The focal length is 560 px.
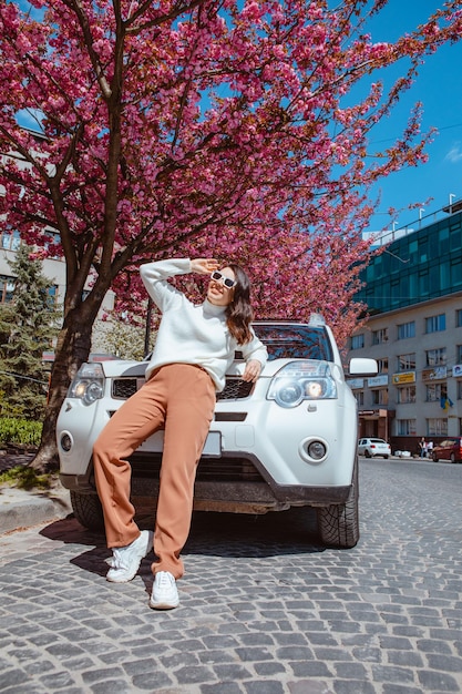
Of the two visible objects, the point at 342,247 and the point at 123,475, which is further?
the point at 342,247

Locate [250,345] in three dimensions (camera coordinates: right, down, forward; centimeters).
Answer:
(13, -1, 369)

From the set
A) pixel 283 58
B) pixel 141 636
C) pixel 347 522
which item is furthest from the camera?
pixel 283 58

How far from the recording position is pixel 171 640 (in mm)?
2256

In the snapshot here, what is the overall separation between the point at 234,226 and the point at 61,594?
26.3 ft

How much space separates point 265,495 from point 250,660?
51.4 inches

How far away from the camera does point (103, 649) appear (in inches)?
85.1

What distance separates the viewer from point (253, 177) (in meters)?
7.96

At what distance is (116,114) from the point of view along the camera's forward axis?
6246 mm

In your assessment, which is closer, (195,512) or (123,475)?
(123,475)

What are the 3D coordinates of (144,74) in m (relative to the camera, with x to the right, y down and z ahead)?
(-1.06, -3.34, 6.89)

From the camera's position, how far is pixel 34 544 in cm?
388

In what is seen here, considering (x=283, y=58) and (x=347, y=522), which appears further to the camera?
(x=283, y=58)

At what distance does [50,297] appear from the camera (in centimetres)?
2916

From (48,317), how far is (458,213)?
3364 centimetres

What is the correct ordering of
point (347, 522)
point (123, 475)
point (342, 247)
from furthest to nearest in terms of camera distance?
point (342, 247) → point (347, 522) → point (123, 475)

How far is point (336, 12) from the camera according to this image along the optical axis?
266 inches

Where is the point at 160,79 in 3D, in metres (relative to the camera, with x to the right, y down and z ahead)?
(-0.88, -3.34, 7.00)

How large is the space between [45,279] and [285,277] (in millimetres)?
17162

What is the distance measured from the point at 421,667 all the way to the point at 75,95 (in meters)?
7.89

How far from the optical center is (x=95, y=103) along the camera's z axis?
25.3ft

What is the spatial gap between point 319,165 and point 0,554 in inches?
284

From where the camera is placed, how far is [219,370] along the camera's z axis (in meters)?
3.41
